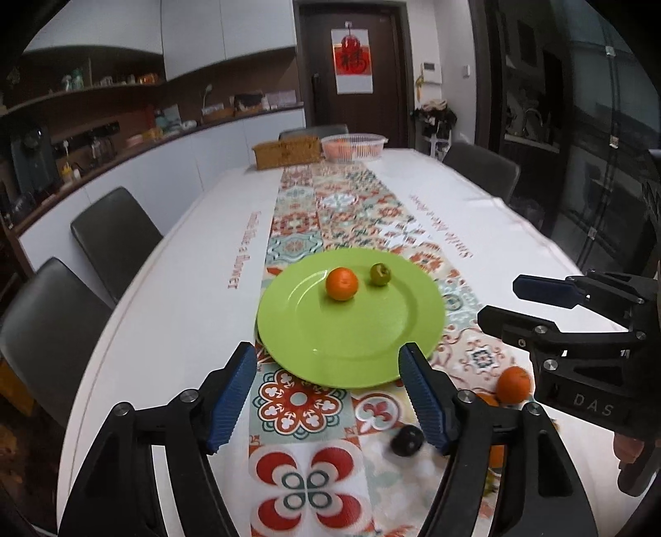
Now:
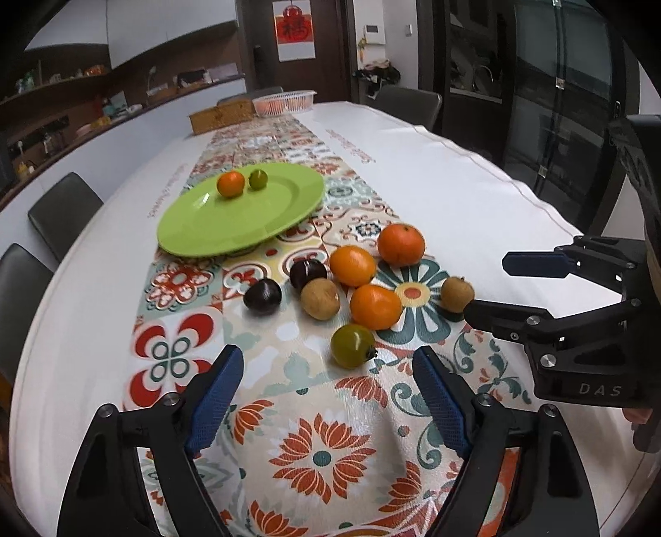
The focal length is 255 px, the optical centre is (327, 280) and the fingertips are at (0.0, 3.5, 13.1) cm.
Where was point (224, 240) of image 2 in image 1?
[348, 367]
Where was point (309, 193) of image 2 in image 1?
[430, 313]
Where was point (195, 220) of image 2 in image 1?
[303, 323]
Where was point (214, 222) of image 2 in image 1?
[330, 335]
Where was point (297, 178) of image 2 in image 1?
[412, 284]
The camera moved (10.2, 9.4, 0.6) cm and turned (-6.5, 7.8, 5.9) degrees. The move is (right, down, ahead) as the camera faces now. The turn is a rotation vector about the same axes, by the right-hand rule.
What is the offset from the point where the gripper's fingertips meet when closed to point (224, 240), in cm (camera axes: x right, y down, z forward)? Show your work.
Same point in image 1: (348, 367)
Lens distortion: too large to triangulate
Depth ≈ 24.3 cm
Right of the camera ≈ -10.6 cm
Down from the camera ≈ -4.1 cm
Offset = (right, down, depth) − fingertips = (-10.6, -4.1, 24.3) − (0.0, 3.5, 13.1) = (-10.6, -7.6, 11.2) cm
If I closed now, would that point be between the fingertips? no
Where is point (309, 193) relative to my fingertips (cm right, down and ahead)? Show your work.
Same point in image 1: (430, 313)
Lens distortion: too large to triangulate
Depth ≈ 28.4 cm
Right of the camera ≈ -2.2 cm
Down from the camera ≈ -10.2 cm
Offset = (right, down, depth) − fingertips = (-2.2, -10.2, 28.4) − (0.0, 3.5, 13.1) = (-2.2, -13.7, 15.3) cm
If I closed now, would that point be between the fingertips? no
